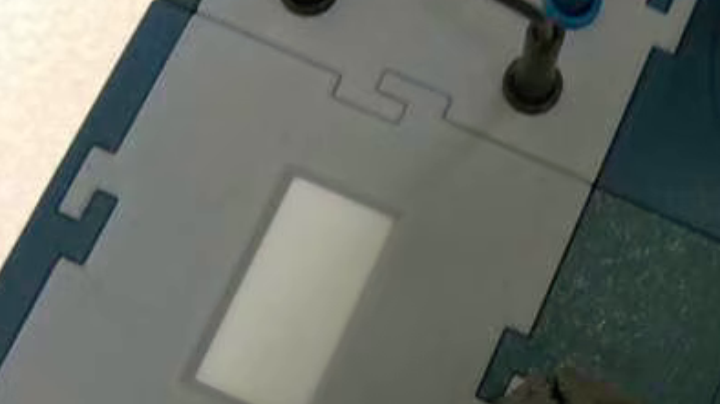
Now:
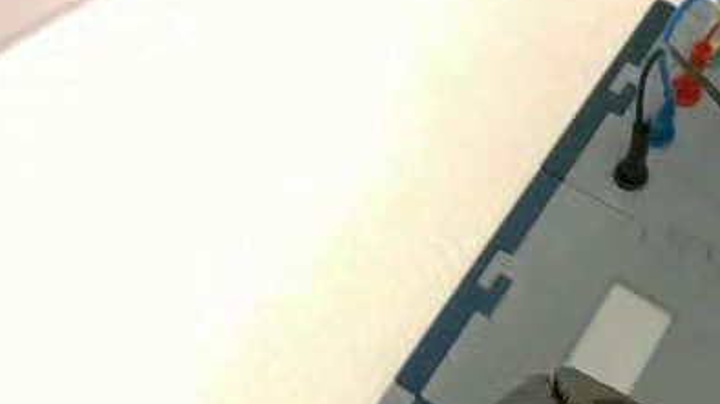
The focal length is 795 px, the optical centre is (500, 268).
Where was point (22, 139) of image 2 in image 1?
out of view
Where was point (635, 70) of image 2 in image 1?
out of view
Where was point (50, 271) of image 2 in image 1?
out of view
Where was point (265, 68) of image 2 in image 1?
out of view
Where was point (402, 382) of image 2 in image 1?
out of view
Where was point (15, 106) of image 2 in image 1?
out of view
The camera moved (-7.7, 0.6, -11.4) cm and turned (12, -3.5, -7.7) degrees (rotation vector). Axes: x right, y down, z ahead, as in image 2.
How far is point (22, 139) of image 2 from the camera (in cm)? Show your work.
Same point in image 1: out of view, so can't triangulate
Depth ~ 40.4 cm
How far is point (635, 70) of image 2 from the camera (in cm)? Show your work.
Same point in image 1: out of view, so can't triangulate
Depth ~ 32.6 cm
